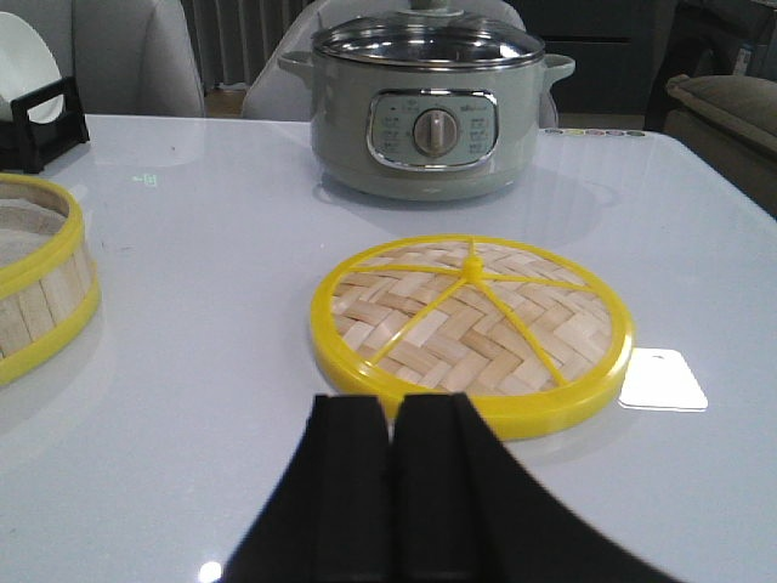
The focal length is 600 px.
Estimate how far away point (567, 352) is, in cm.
36.3
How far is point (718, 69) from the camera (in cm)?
176.8
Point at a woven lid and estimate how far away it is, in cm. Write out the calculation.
Location: (498, 321)
Edge pixels: (314, 301), (626, 363)
Size in pixels = √((626 - 314)² + (363 - 301)²) = 318 px
Real size ≈ 20.6 cm
Depth = focal length × real size / size in pixels = 600 × 20.6 / 318 = 38.9 cm
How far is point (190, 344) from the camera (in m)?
0.41
